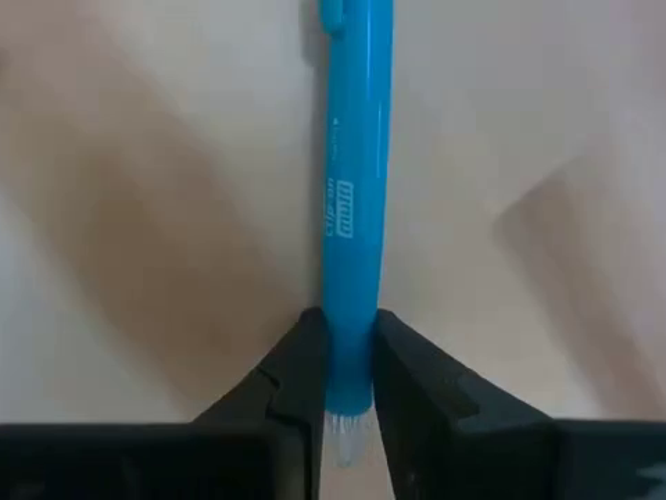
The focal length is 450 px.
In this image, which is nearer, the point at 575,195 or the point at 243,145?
the point at 243,145

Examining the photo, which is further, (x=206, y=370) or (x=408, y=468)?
(x=206, y=370)

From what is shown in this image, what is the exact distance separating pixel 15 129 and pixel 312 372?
0.076 metres

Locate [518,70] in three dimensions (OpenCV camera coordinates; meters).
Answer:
(0.045, -0.044, 0.113)

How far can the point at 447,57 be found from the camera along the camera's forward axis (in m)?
0.108

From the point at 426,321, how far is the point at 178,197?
0.068 metres

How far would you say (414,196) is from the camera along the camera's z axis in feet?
0.363

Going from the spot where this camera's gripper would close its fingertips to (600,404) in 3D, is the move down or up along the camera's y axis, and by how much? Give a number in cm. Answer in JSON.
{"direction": "down", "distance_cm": 2.6}

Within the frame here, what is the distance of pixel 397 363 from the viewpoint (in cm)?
7.9

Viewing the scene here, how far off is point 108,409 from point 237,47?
0.281ft

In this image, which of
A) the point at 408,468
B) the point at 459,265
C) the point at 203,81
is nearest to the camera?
the point at 408,468

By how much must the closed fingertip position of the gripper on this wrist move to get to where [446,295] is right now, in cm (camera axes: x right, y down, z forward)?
(2.6, -0.8, 0.7)

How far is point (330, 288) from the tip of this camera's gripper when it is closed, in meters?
0.016

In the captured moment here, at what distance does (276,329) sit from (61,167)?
59mm

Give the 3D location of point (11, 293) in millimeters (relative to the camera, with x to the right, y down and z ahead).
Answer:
(-68, 9, 90)

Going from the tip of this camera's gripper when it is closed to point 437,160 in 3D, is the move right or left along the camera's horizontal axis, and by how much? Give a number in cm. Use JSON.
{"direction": "right", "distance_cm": 2.3}

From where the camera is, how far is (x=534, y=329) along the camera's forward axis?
126 millimetres

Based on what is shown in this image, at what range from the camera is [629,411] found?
139mm

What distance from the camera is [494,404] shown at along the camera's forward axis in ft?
0.212

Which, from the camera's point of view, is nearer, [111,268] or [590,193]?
[111,268]

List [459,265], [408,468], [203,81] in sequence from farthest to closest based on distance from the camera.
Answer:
[459,265], [203,81], [408,468]

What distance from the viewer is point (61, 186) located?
90mm

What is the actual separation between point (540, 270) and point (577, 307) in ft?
0.055

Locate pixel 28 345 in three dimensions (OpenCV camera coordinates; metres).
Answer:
(-0.066, 0.021, 0.092)

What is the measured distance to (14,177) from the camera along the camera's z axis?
8.7 cm

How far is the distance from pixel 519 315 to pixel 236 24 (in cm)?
10.0

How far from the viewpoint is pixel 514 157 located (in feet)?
0.381
